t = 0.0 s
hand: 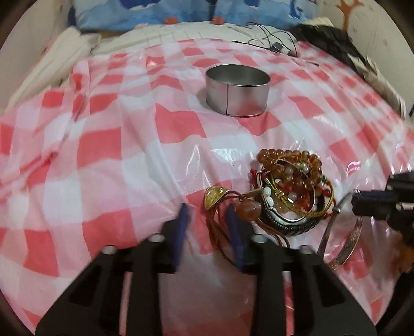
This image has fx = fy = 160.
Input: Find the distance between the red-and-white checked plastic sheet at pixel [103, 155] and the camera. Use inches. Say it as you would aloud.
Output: five inches
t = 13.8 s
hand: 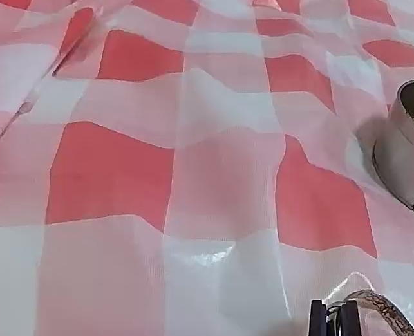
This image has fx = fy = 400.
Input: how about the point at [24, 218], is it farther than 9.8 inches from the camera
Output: no
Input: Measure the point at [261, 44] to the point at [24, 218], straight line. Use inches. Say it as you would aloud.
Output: eight inches
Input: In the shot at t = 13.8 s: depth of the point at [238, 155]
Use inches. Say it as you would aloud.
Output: seven inches
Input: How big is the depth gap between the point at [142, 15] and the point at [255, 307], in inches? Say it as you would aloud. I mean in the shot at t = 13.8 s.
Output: six inches
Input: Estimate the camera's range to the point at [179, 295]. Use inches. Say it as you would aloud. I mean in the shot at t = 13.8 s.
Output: five inches
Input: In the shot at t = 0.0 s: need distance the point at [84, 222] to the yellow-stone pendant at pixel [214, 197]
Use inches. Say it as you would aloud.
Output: five inches
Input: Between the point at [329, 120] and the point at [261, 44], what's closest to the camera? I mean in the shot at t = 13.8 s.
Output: the point at [329, 120]
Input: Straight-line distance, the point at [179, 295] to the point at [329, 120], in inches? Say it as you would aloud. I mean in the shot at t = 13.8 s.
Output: six inches
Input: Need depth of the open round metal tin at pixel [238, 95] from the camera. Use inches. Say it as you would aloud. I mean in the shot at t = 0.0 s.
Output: seven inches
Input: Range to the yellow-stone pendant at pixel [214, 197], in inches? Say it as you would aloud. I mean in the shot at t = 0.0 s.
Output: five inches
